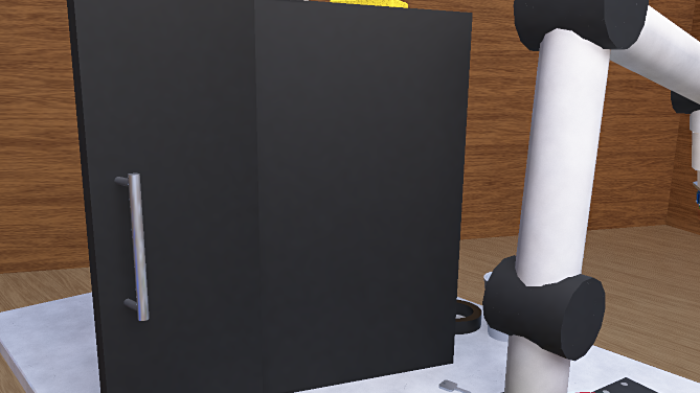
When the surface at 416,117 and the surface at 476,318 are compared by distance to the camera, the closer is the surface at 416,117.
From where the picture was taken, the surface at 574,53 is about 0.578 m away.
Given the surface at 371,206 and the surface at 125,180, the farther one from the lens is the surface at 371,206.
The surface at 392,70 is at a depth of 0.762 m.
The estimated depth of the surface at 437,18 from the camera is 0.769 m.
